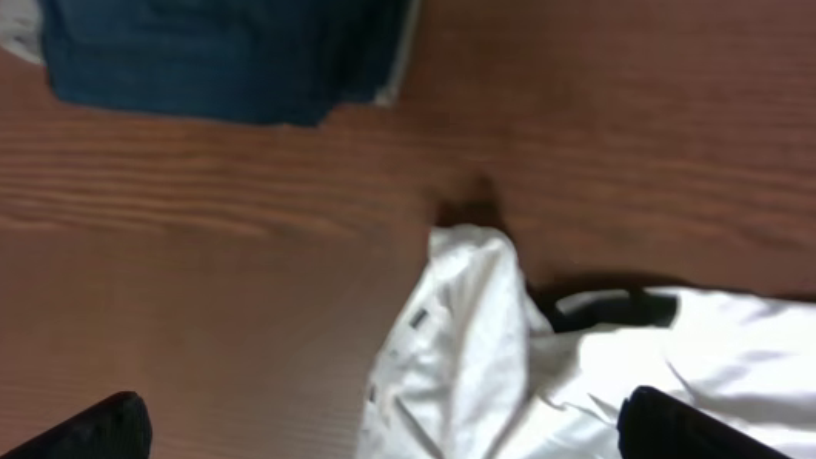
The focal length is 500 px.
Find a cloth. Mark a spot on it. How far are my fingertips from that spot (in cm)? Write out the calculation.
Where the fingertips would meet: at (380, 416), depth ≈ 9.5 cm
Cloth: at (236, 40), depth ≈ 29.5 cm
Ahead = object depth − fingertip depth = 29.5 − 9.5 = 20.0 cm
Right of the fingertips ≈ -8.8 cm
Down from the fingertips ≈ -15.2 cm
Distance = √(ahead² + right² + down²) = √(20.0² + (-8.8)² + (-15.2)²) = 26.6 cm
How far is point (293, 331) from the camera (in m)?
0.342
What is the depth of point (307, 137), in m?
0.347
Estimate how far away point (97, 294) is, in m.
0.361
